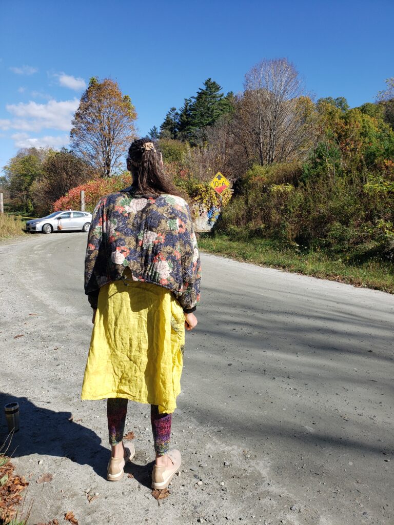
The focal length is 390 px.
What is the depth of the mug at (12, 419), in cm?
242.8
